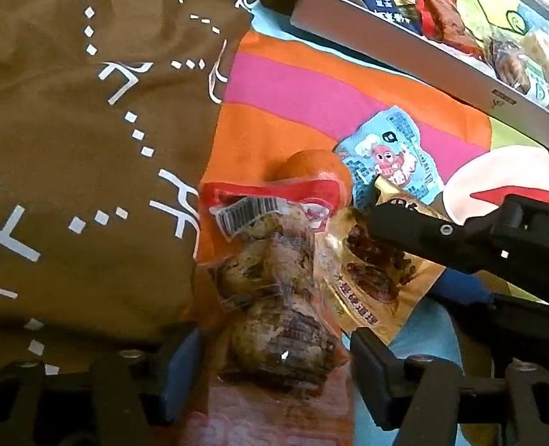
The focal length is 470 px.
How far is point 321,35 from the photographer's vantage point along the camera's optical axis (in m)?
0.301

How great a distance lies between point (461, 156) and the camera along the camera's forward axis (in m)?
0.314

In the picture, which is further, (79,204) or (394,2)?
(394,2)

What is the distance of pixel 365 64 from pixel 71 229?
0.798ft

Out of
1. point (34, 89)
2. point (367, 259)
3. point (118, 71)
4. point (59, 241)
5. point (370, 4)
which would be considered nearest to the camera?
point (59, 241)

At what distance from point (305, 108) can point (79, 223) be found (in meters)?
0.160

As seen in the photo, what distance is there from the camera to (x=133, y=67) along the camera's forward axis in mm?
181

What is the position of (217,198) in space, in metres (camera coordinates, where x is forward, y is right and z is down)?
(0.185, -0.022, -0.010)

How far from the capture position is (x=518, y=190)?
1.081ft

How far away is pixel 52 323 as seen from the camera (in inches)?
4.56

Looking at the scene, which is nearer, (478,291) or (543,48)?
(478,291)

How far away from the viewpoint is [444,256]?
0.170 meters

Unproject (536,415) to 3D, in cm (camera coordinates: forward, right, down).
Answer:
(6.9, 4.6, 3.4)

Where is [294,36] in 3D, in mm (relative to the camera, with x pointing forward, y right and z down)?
(307, 14, -128)

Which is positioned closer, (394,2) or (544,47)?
(394,2)

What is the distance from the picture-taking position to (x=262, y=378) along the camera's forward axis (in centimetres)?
12.5

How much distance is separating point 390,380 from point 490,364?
0.132 meters

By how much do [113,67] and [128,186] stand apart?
5.4 centimetres

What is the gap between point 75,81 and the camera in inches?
6.39

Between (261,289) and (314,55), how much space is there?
0.191 m

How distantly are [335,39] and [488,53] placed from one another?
0.554 feet

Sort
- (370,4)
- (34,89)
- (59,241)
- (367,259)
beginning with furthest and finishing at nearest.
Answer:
(370,4) > (367,259) > (34,89) > (59,241)

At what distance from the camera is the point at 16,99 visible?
142 millimetres
